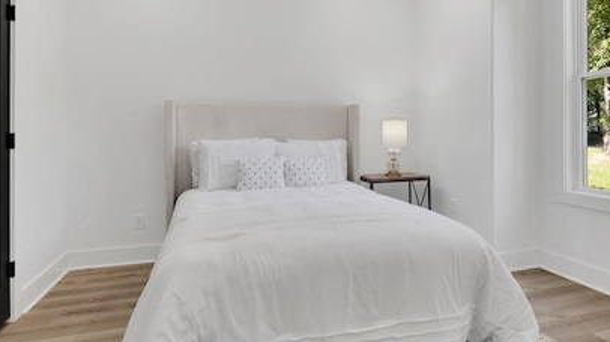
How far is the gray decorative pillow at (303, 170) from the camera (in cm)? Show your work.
Endpoints: (283, 172), (327, 172)
Physical span ≈ 35.6 cm
Span in pixels = 327 − 283 = 44 px
Focal length ≈ 420 px
Depth = focal length × physical span / span in pixels = 420 × 35.6 / 44 = 339.8 cm
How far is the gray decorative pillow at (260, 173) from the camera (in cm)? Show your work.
Endpoints: (236, 175), (284, 171)
Physical span ≈ 36.7 cm
Span in pixels = √((284 − 236)² + (175 − 171)²) = 48 px
Depth = focal length × physical span / span in pixels = 420 × 36.7 / 48 = 321.1 cm
